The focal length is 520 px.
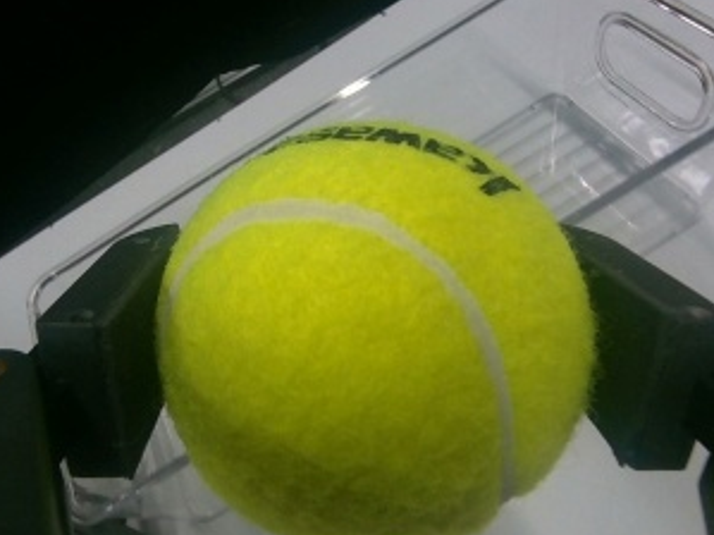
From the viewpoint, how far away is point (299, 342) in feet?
0.21

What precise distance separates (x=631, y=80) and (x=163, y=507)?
298 mm

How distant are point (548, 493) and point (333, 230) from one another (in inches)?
6.67

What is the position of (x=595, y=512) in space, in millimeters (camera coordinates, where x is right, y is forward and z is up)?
(83, 186, -86)

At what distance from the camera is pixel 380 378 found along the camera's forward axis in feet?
0.21

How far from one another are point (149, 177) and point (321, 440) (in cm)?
29.3

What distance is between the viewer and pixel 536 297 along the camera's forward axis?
0.229 feet

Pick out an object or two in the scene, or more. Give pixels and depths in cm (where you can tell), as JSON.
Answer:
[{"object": "clear plastic tray", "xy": [581, 115]}, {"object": "yellow-green tennis ball", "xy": [371, 335], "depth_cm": 6.3}]

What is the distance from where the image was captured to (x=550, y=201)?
24.6 cm

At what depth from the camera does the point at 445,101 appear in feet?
0.95

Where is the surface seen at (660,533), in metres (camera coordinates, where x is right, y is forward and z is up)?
(0.101, 0.179, -0.089)

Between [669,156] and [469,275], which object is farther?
[669,156]

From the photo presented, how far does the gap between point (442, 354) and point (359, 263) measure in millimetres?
15

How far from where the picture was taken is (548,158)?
0.842ft

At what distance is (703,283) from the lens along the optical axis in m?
0.21

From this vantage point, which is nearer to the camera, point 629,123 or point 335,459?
point 335,459

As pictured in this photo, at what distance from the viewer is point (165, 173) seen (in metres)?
0.32
